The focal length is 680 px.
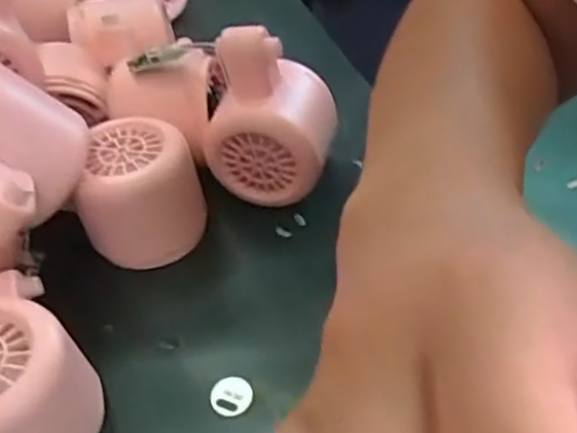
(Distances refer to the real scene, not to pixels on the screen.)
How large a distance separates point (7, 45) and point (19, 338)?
144 millimetres

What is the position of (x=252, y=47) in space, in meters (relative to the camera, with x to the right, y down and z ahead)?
(-0.015, -0.074, 0.317)

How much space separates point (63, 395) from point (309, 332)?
0.344 ft

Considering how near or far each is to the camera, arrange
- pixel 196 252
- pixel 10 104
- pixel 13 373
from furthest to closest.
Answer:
pixel 196 252
pixel 10 104
pixel 13 373

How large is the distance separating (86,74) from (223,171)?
0.298 feet

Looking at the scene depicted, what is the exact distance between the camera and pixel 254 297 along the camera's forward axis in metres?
0.310

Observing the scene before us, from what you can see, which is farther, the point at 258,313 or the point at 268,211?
the point at 268,211

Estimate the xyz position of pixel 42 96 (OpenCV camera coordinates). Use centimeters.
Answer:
(-10.3, -4.9, 30.6)

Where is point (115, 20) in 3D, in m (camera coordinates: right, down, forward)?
(-0.091, -0.103, 0.387)

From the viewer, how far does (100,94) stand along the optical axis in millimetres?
368

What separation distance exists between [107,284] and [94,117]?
95 millimetres

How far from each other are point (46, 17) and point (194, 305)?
0.231 meters

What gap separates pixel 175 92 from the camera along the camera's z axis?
349 millimetres

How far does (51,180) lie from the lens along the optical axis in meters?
0.294

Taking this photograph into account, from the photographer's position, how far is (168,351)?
29.4cm

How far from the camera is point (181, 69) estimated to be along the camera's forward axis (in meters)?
0.349

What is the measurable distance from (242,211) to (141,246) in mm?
56

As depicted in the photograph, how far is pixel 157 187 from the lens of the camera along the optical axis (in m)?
0.309

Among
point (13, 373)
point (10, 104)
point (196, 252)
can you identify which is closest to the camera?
point (13, 373)

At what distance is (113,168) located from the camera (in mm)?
315

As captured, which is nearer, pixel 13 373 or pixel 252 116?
pixel 13 373

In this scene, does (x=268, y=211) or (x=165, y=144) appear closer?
(x=165, y=144)

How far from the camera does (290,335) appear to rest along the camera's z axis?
0.293m
